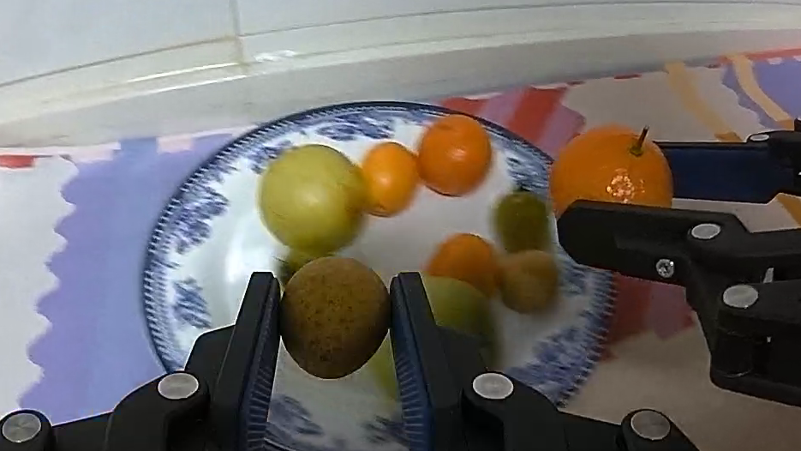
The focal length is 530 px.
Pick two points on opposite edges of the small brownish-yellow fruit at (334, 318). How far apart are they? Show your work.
Physical span ≈ 2.8 cm
Edge pixels: (334, 256), (334, 377)
Span in the image = 377 - 256 = 121 px
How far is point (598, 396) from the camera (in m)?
0.18
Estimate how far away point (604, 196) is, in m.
0.14
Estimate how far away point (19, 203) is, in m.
0.28
